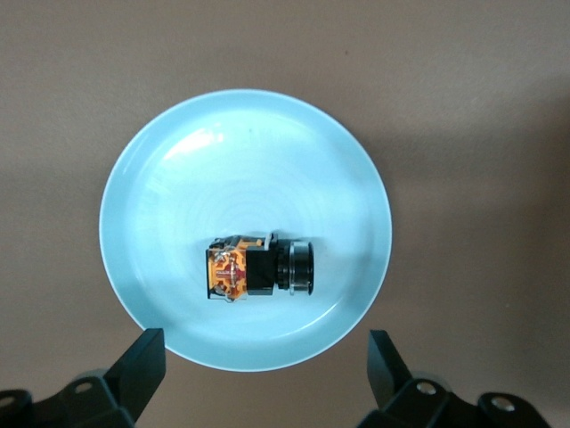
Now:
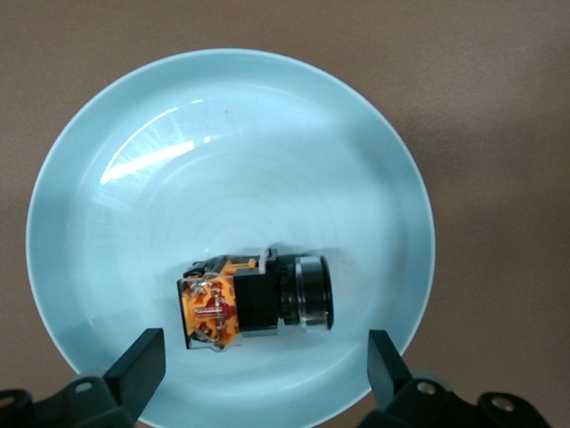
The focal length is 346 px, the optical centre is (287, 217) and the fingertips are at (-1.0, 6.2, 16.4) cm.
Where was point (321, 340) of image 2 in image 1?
[304, 303]
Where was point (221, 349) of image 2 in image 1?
[232, 301]
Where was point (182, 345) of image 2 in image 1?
[204, 296]
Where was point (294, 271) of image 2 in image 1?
[288, 251]
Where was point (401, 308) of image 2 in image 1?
[364, 285]
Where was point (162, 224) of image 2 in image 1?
[195, 208]
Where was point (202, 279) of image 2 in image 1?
[223, 250]
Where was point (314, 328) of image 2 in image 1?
[299, 293]
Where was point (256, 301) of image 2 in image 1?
[260, 269]
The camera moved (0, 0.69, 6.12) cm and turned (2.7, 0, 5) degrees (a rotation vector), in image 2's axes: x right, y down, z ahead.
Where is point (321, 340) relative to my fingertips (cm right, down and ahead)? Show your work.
In image 1: (304, 303)
Lens distortion: small
With the camera's turn undone = (304, 303) rotated by (-2.7, 0, -5) degrees = (312, 319)
Parallax in y = 319 − 340 = -21 px
Pixels from centre = 319 − 217 = 102 px
Depth = (focal length × move down − pixels from centre × move ahead) ÷ parallax = (346 × 0.69 − 102 × 6.12) ÷ (-21) = (238.74 − 624.24) ÷ (-21) = -385.5 ÷ (-21) = 18.4 cm
Right of the camera = (x − centre x) × depth ÷ focal length = (321 − 287) × 18.4 ÷ 346 = 1.8 cm
Down from the camera = (y − centre y) × depth ÷ focal length = (340 − 217) × 18.4 ÷ 346 = 6.5 cm
From the fingertips = (right, down, depth) − fingertips = (1.8, 6.5, 18.4) − (-1.0, 6.2, 16.4) = (2.8, 0.3, 2.0) cm
Between the fingers? no
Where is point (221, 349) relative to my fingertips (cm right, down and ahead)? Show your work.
In image 1: (232, 301)
Lens distortion: small
With the camera's turn undone = (232, 301) rotated by (-2.7, 0, -5) degrees = (240, 323)
Parallax in y = 323 − 349 = -26 px
Pixels from centre = 323 − 217 = 106 px
Depth = (focal length × move down − pixels from centre × move ahead) ÷ parallax = (346 × 0.69 − 106 × 6.12) ÷ (-26) = (238.74 − 648.72) ÷ (-26) = -409.98 ÷ (-26) = 15.8 cm
Right of the camera = (x − centre x) × depth ÷ focal length = (221 − 287) × 15.8 ÷ 346 = -3.0 cm
Down from the camera = (y − centre y) × depth ÷ focal length = (349 − 217) × 15.8 ÷ 346 = 6.0 cm
From the fingertips = (right, down, depth) − fingertips = (-3.0, 6.0, 15.8) − (-1.0, 6.2, 16.4) = (-2.0, -0.2, -0.6) cm
Between the fingers? maybe
